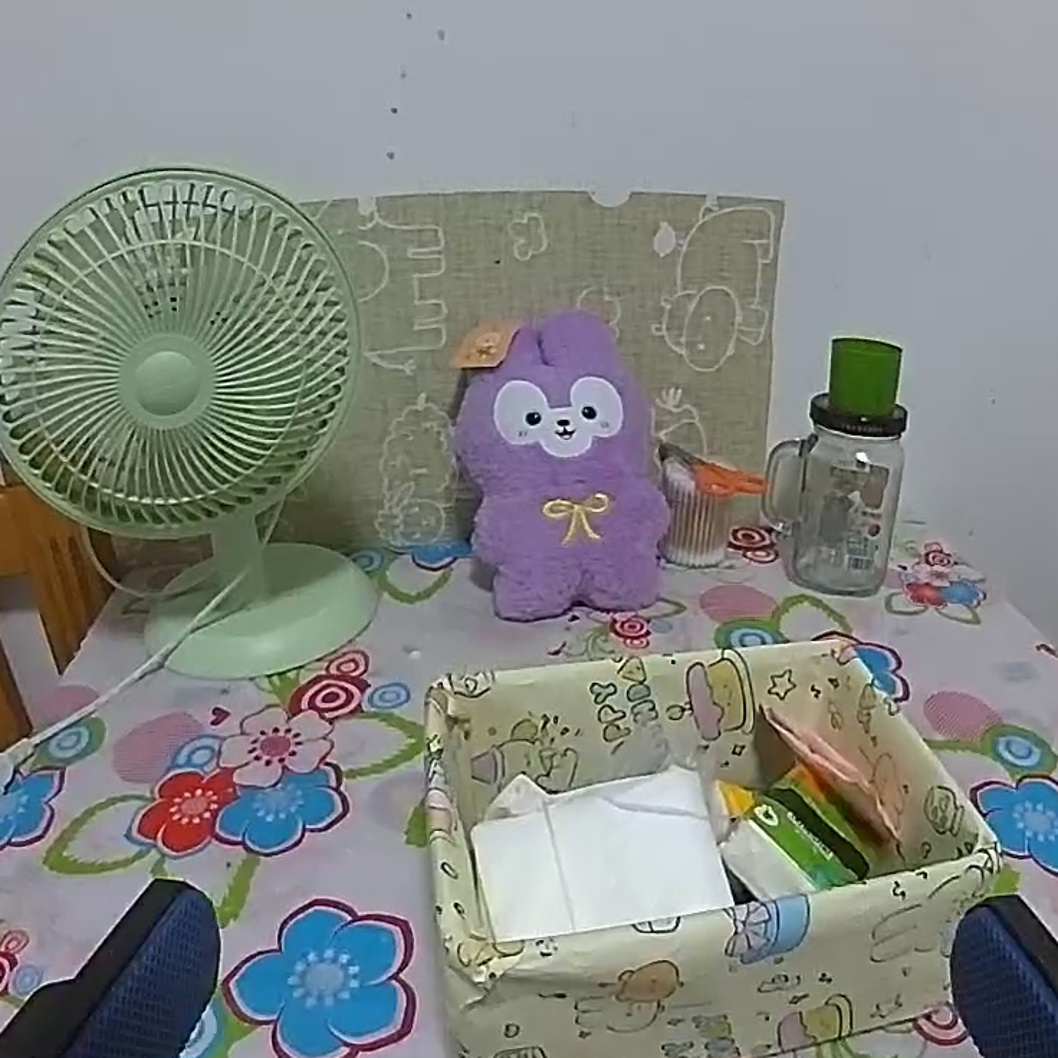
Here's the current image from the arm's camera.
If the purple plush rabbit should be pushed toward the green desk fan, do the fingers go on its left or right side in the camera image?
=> Right
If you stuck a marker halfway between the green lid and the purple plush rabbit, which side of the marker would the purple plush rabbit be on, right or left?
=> Left
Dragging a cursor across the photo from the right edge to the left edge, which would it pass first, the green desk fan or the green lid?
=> The green lid
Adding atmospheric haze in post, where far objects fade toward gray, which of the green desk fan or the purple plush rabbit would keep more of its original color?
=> The green desk fan
